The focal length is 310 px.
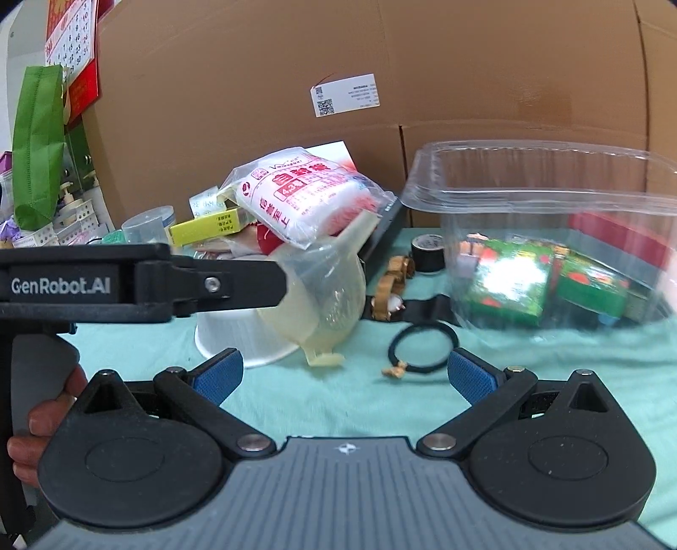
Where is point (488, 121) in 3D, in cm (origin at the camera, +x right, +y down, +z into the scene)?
(16.0, -17.4, 30.3)

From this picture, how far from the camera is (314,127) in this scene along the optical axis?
364mm

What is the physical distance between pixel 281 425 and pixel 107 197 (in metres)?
0.69

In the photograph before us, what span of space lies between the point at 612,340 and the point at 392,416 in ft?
0.59

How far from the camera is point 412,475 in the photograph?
0.05 m

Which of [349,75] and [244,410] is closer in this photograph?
[244,410]

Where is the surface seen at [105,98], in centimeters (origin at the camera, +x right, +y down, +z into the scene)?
(-48.1, -35.0, 41.4)

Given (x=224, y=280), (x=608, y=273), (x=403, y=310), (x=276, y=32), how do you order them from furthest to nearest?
(x=276, y=32) > (x=403, y=310) > (x=608, y=273) > (x=224, y=280)

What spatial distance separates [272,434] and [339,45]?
1.267 ft

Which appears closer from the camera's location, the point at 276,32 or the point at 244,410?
the point at 244,410

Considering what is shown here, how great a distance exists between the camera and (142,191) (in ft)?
1.66

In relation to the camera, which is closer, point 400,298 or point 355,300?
point 355,300

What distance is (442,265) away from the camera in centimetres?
30.4

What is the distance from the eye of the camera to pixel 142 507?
0.03 meters

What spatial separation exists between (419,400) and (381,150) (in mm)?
288

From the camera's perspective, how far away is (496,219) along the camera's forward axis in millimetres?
157

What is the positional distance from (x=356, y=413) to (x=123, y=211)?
25.96 inches

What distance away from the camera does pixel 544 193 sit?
131mm

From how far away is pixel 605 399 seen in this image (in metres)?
0.06

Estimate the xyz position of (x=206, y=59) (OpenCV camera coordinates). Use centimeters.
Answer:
(-20.1, -30.6, 34.0)

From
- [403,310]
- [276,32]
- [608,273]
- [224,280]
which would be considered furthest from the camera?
[276,32]

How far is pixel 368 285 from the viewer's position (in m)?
0.29

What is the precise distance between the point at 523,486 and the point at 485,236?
157mm
